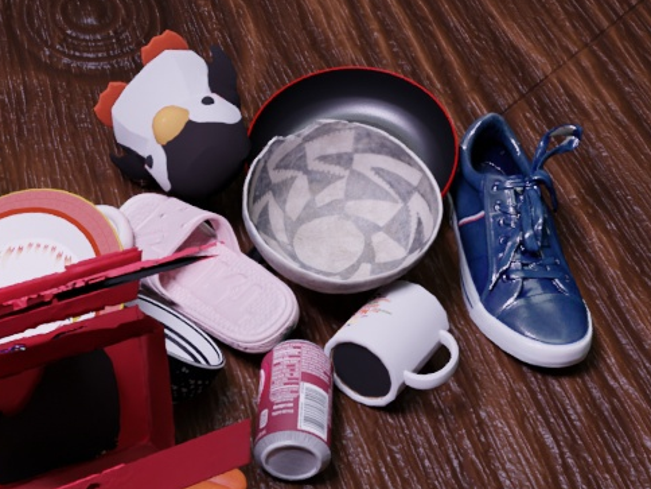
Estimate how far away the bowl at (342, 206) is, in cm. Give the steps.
Edge pixels: (243, 206), (443, 206)
True size across the view ≈ 18.3 cm
Size in the image = 443 − 243 = 200 px
Focal length ≈ 1230 px
Depth = focal length × true size / size in the image = 1230 × 18.3 / 200 = 112.5 cm
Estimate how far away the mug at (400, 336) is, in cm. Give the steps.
Edge pixels: (332, 367), (448, 322)
True size across the view ≈ 10.9 cm
Size in the image = √((448 − 332)² + (367 − 322)²) = 124 px
Depth = focal length × true size / size in the image = 1230 × 10.9 / 124 = 108.1 cm
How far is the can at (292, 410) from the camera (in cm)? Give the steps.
Edge pixels: (296, 339), (292, 481)
True size across the view ≈ 12.1 cm
Size in the image = √((296 − 292)² + (481 − 339)²) = 142 px
Depth = focal length × true size / size in the image = 1230 × 12.1 / 142 = 104.8 cm
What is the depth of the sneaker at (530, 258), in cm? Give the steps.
Edge pixels: (501, 116), (516, 358)
True size across the view ≈ 22.9 cm
Size in the image = √((516 − 501)² + (358 − 116)²) = 242 px
Depth = focal length × true size / size in the image = 1230 × 22.9 / 242 = 116.4 cm
